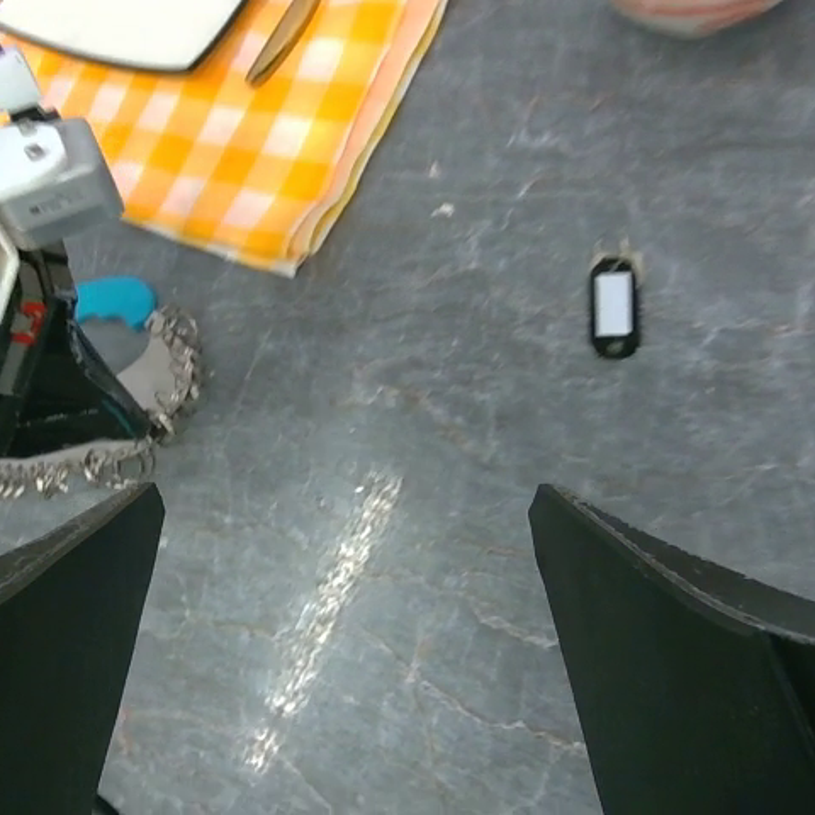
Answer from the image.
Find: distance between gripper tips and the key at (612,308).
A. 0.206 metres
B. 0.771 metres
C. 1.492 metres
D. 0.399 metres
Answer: A
